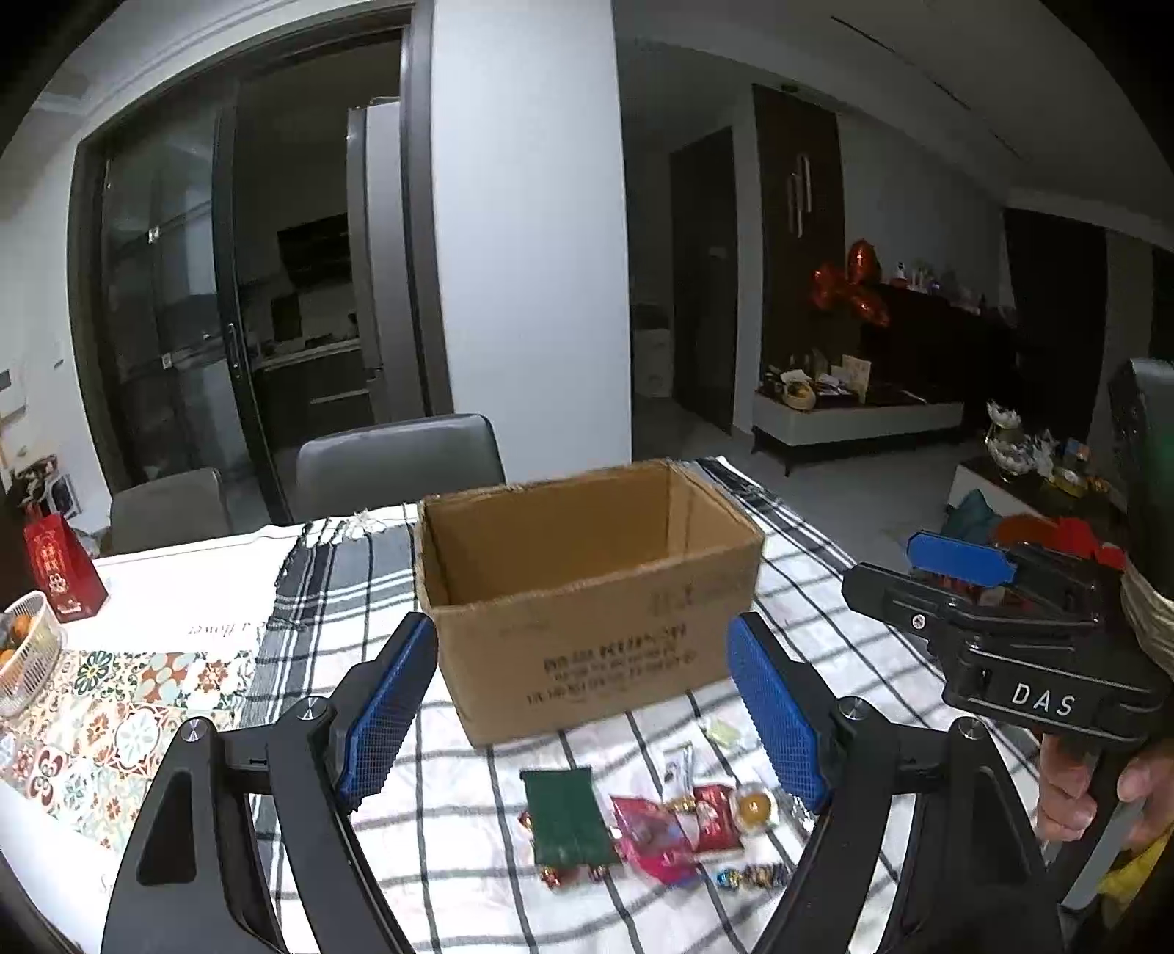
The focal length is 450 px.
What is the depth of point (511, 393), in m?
1.404
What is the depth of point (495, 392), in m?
1.391
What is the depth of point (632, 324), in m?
3.461
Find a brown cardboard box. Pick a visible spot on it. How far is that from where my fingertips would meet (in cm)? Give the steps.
Where the fingertips would meet: at (580, 616), depth ≈ 13.1 cm
Brown cardboard box: at (585, 597), depth ≈ 26.1 cm
Forward = object depth - fingertip depth = 26.1 - 13.1 = 13.0 cm
Right of the fingertips ≈ 0.2 cm
Down from the fingertips ≈ 2.3 cm
Distance = sqrt(forward^2 + right^2 + down^2) = sqrt(13.0^2 + 0.2^2 + 2.3^2) = 13.2 cm
